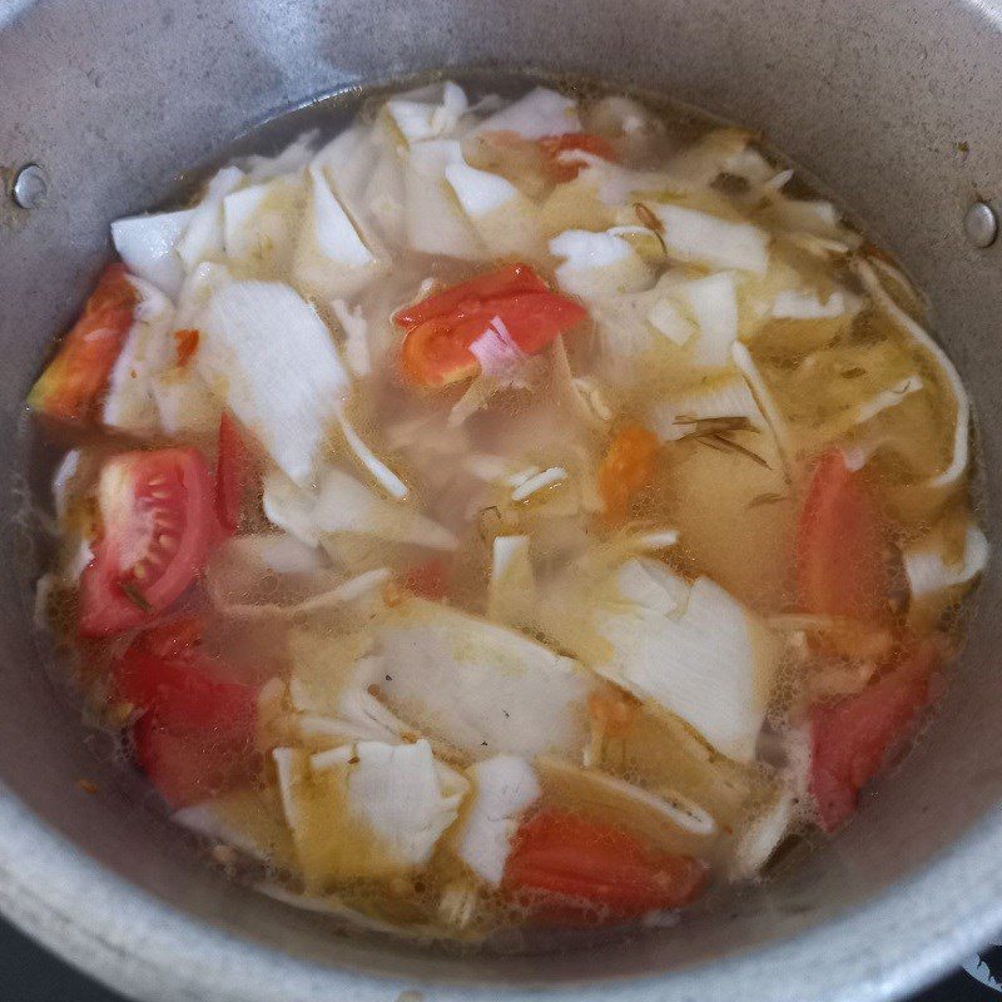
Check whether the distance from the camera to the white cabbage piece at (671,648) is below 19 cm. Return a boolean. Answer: false
